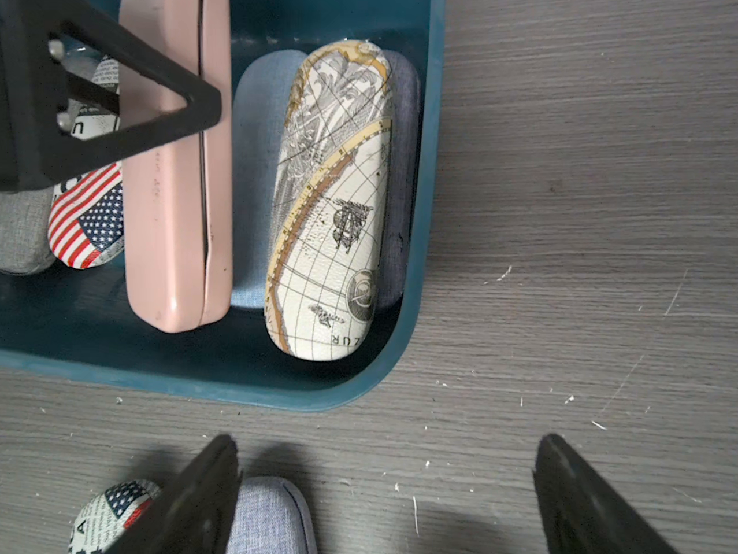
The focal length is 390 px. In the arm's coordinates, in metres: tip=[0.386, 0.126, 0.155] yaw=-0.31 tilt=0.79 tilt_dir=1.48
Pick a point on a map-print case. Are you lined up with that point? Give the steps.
Map-print case: at (333, 198)
Going straight down, the gripper lands at: (446, 399)
Error right in the picture ≈ -0.046 m
Error up in the picture ≈ 0.090 m
Picture right, in the arm's axes = (cos(yaw), sin(yaw)) = (cos(-0.31), sin(-0.31)) = (0.952, -0.305)
Picture up, in the arm's axes = (-sin(yaw), cos(yaw)) = (0.305, 0.952)
Move = error right × picture right + error up × picture up = -0.046 × (0.952, -0.305) + 0.090 × (0.305, 0.952) = (-0.016, 0.100) m
Goal = tip + move = (0.386, 0.126) + (-0.016, 0.100) = (0.370, 0.226) m
Length of the move = √((-0.016)² + 0.100²) = 0.101 m
Lined up (within 0.02 m)? 0.101 ≥ 0.02, so no
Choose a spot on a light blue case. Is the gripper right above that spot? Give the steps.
Light blue case: at (256, 181)
Going straight down, the gripper lands at: (446, 399)
Error right in the picture ≈ -0.105 m
Error up in the picture ≈ 0.114 m
Picture right, in the arm's axes = (cos(yaw), sin(yaw)) = (cos(-0.31), sin(-0.31)) = (0.952, -0.305)
Picture up, in the arm's axes = (-sin(yaw), cos(yaw)) = (0.305, 0.952)
Move = error right × picture right + error up × picture up = -0.105 × (0.952, -0.305) + 0.114 × (0.305, 0.952) = (-0.065, 0.141) m
Goal = tip + move = (0.386, 0.126) + (-0.065, 0.141) = (0.321, 0.267) m
Length of the move = √((-0.065)² + 0.141²) = 0.155 m
Lined up (within 0.02 m)? 0.155 ≥ 0.02, so no
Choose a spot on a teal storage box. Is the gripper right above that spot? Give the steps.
Teal storage box: at (279, 386)
Going straight down, the gripper lands at: (446, 399)
Error right in the picture ≈ -0.070 m
Error up in the picture ≈ 0.009 m
Picture right, in the arm's axes = (cos(yaw), sin(yaw)) = (cos(-0.31), sin(-0.31)) = (0.952, -0.305)
Picture up, in the arm's axes = (-sin(yaw), cos(yaw)) = (0.305, 0.952)
Move = error right × picture right + error up × picture up = -0.070 × (0.952, -0.305) + 0.009 × (0.305, 0.952) = (-0.064, 0.030) m
Goal = tip + move = (0.386, 0.126) + (-0.064, 0.030) = (0.322, 0.156) m
Length of the move = √((-0.064)² + 0.030²) = 0.071 m
Lined up (within 0.02 m)? 0.071 ≥ 0.02, so no
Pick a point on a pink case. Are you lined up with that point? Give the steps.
Pink case: at (177, 152)
Going straight down, the gripper lands at: (446, 399)
Error right in the picture ≈ -0.109 m
Error up in the picture ≈ 0.103 m
Picture right, in the arm's axes = (cos(yaw), sin(yaw)) = (cos(-0.31), sin(-0.31)) = (0.952, -0.305)
Picture up, in the arm's axes = (-sin(yaw), cos(yaw)) = (0.305, 0.952)
Move = error right × picture right + error up × picture up = -0.109 × (0.952, -0.305) + 0.103 × (0.305, 0.952) = (-0.072, 0.131) m
Goal = tip + move = (0.386, 0.126) + (-0.072, 0.131) = (0.314, 0.257) m
Length of the move = √((-0.072)² + 0.131²) = 0.149 m
Lined up (within 0.02 m)? 0.149 ≥ 0.02, so no
